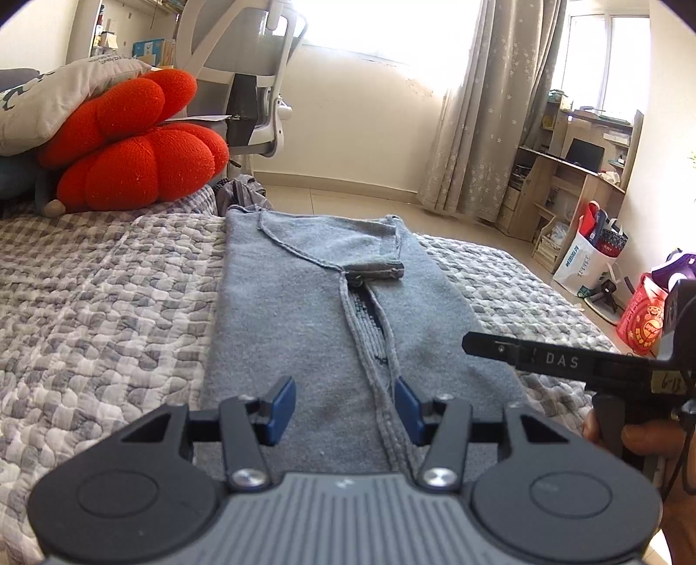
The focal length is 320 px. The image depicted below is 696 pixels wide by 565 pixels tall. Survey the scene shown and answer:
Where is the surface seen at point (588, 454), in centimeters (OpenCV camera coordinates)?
(5.8, 3.5, 5.5)

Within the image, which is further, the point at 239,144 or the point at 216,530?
the point at 239,144

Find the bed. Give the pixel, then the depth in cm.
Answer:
(108,277), 27.2 cm

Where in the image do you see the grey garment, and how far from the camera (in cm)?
(296, 313), 25.8 cm

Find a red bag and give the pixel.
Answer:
[643, 318]

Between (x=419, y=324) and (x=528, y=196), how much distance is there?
8.015 feet

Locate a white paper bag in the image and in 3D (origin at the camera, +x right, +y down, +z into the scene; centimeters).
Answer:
(580, 260), at (136.7, -26.4, 149.3)

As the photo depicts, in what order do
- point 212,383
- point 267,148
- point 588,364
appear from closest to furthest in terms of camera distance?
point 588,364, point 212,383, point 267,148

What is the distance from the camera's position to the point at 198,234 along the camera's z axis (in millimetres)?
383

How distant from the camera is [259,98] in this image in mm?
976

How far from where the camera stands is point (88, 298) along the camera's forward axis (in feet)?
0.782

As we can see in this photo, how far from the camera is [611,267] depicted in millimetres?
1384

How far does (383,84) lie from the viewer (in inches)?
75.66

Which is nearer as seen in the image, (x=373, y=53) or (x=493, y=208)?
(x=373, y=53)

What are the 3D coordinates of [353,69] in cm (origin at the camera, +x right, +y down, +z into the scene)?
(6.8, -165.8, 184.0)

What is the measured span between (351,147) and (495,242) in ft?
4.053

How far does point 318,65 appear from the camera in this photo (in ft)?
5.898

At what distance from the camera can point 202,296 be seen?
0.283 m

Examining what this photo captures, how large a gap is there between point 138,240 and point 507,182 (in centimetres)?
251.3

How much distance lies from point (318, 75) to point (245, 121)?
1.341 m

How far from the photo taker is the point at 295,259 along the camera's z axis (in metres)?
0.331

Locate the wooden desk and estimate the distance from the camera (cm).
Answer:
(573, 181), 173.1 cm
